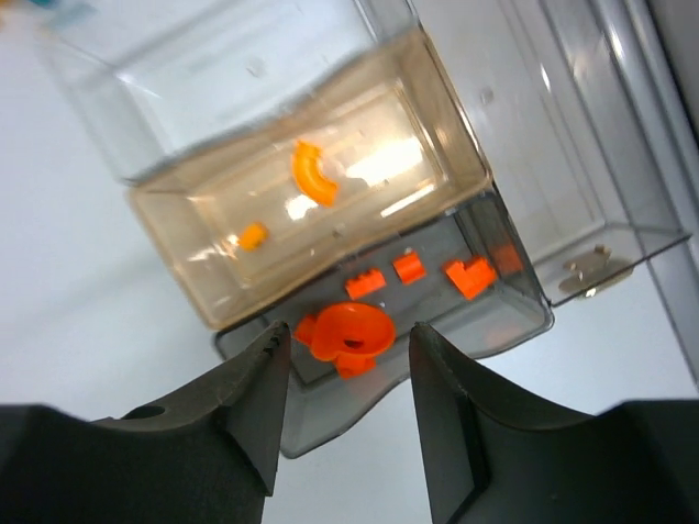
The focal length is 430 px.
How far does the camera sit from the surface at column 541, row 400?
That's 80 millimeters.
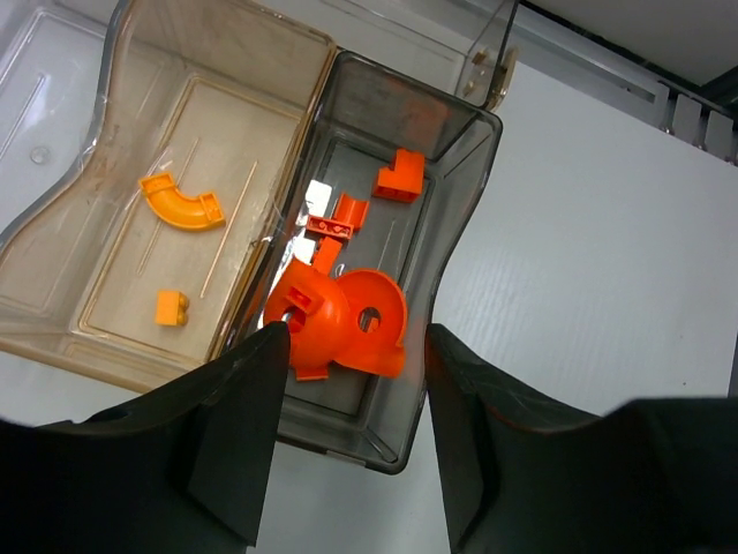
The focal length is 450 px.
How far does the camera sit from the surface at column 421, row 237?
That's 253 millimeters.
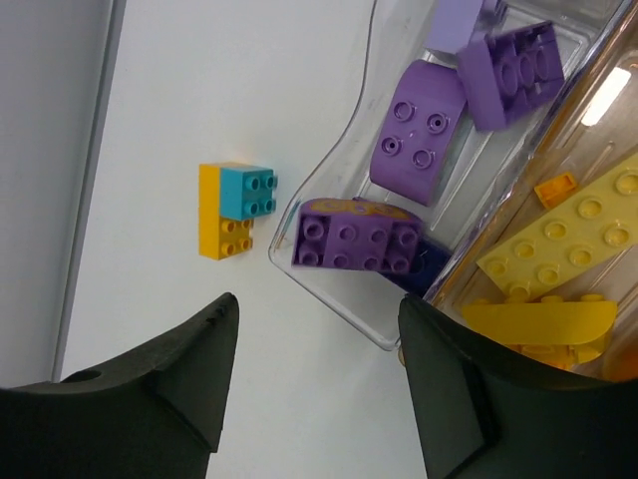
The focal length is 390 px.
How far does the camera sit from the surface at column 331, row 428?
That's 286 millimeters.
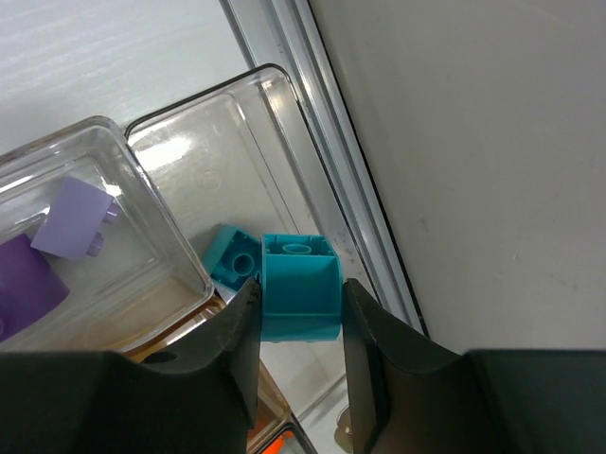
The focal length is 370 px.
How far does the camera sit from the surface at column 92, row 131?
That's 129 millimeters.
